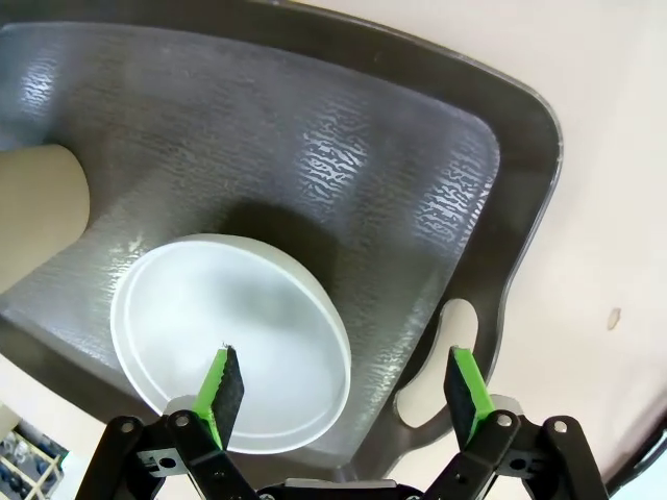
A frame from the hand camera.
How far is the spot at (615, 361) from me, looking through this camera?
Depth: 19.9cm.

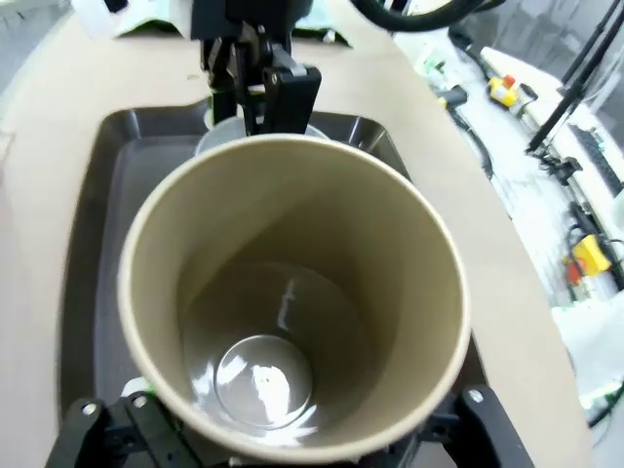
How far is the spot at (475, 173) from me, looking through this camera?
Depth: 40.9cm.

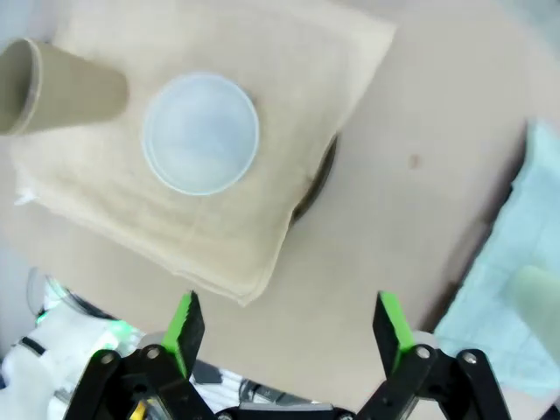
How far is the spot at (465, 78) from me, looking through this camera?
Depth: 29.9cm.

